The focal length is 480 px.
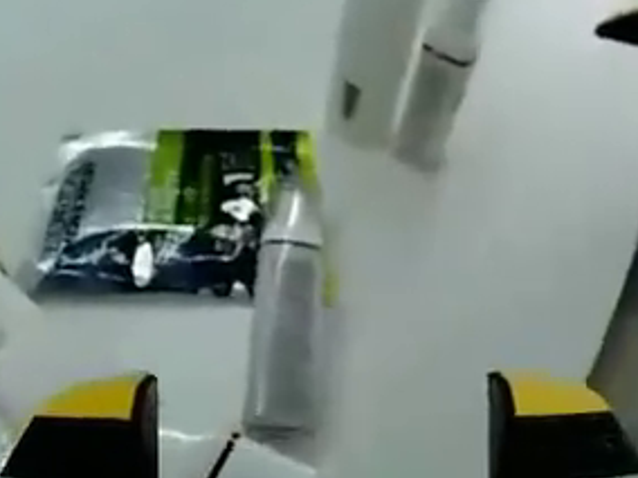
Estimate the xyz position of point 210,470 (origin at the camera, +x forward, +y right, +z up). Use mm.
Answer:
(151, -37, -83)

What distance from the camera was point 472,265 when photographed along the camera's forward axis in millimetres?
257

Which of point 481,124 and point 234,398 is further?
point 481,124

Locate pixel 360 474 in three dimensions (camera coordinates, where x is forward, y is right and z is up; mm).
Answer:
(184, 18, -101)

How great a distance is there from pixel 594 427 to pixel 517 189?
0.240m

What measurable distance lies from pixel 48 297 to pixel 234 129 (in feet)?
0.514

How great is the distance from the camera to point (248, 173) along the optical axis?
10.69 inches

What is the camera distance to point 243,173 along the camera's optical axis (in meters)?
0.271

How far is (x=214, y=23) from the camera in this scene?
1.224 ft

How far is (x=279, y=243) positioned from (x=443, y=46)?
0.131 metres

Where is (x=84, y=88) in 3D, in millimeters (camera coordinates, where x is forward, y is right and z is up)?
(302, -171, 105)

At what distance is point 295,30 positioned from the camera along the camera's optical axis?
1.248 feet

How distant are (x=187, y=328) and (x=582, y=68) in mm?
455

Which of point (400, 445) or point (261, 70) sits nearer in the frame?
point (400, 445)

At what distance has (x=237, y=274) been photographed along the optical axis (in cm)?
23.1

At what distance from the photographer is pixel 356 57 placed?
0.831 feet

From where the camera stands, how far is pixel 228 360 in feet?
0.682

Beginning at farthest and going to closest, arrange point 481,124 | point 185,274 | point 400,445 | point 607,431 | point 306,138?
point 481,124 → point 306,138 → point 185,274 → point 400,445 → point 607,431

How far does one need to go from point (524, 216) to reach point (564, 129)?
0.124 m

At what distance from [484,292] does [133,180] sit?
0.205m

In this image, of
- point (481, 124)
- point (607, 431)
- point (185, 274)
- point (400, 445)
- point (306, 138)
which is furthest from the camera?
point (481, 124)

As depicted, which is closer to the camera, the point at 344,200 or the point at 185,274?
the point at 185,274

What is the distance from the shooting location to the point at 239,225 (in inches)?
9.78
